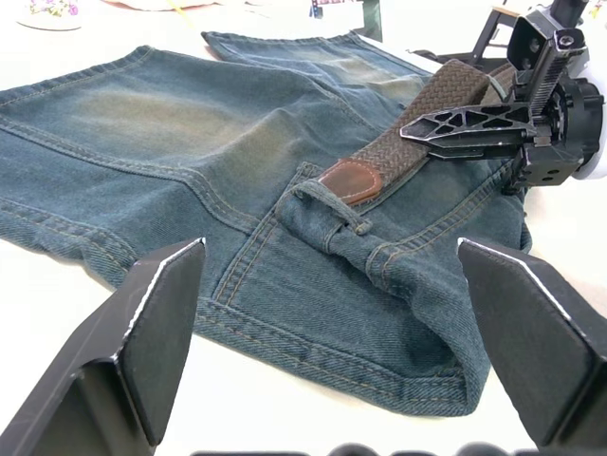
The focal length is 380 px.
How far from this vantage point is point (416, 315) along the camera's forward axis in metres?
0.16

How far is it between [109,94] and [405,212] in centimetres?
24.1

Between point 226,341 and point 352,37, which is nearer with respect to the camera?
point 226,341

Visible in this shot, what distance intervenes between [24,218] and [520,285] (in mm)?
209

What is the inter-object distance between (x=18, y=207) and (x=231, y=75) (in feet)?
0.74

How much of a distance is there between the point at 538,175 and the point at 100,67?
0.34 m

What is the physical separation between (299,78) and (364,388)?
11.13 inches

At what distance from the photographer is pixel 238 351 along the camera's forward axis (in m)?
0.15

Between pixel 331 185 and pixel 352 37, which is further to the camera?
pixel 352 37

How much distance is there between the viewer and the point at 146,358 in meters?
0.06

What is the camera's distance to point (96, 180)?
0.689 ft

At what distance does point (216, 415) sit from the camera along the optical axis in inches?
5.29

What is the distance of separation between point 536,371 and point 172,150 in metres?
0.23

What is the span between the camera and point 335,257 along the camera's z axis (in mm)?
194

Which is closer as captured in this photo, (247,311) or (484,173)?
(247,311)

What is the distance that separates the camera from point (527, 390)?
2.85 inches

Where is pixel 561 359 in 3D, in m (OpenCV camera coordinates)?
(0.044, 0.022, 0.063)

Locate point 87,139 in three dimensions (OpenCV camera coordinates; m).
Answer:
(-0.140, -0.058, 0.239)

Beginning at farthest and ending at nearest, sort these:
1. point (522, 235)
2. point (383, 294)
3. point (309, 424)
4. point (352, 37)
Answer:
point (352, 37), point (522, 235), point (383, 294), point (309, 424)

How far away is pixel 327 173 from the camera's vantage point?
0.23 m

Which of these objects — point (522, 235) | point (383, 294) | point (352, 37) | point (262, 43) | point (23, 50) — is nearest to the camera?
point (383, 294)

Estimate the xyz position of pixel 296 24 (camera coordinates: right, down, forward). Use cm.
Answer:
(-1.3, -33.9, 61.8)

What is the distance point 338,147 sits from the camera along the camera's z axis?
29.3 cm
